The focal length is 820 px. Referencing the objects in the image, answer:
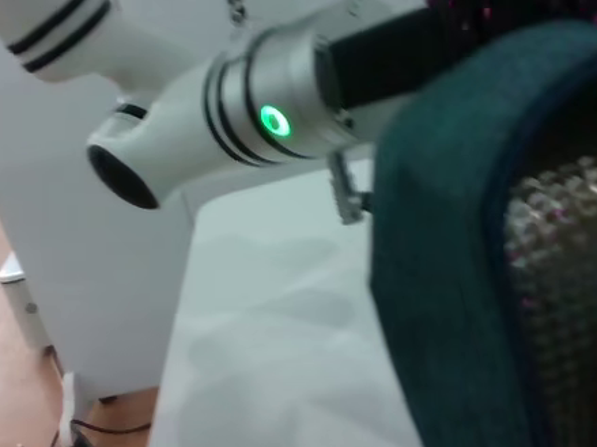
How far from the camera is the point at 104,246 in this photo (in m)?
1.559

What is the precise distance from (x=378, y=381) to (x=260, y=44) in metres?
0.176

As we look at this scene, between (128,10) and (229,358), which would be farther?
(128,10)

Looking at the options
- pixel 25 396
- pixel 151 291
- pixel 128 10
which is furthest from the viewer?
pixel 25 396

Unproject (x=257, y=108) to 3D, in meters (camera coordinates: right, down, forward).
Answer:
(-0.018, -0.051, 0.363)

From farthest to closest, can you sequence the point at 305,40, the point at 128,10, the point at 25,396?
the point at 25,396
the point at 128,10
the point at 305,40

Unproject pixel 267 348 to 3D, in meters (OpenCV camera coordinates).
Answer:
(-0.018, 0.070, 0.463)

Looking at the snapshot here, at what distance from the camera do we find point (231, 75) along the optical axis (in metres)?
0.374

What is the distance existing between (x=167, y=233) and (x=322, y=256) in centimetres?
98.5

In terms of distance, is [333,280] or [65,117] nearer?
[333,280]

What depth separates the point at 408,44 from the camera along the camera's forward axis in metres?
0.291

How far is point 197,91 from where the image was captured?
15.78 inches

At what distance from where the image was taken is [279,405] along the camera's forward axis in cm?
41.2

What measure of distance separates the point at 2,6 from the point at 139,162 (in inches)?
4.05

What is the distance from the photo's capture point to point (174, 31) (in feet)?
4.078

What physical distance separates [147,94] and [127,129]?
0.025 m

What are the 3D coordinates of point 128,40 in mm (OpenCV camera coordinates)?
(-92, -100, 445)

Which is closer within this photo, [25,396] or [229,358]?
[229,358]

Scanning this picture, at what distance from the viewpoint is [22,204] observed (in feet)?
5.053

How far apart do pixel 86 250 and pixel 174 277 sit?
0.175 meters

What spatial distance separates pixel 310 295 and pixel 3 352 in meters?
1.895

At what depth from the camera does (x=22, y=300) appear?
2.042 metres

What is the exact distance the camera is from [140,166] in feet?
1.457
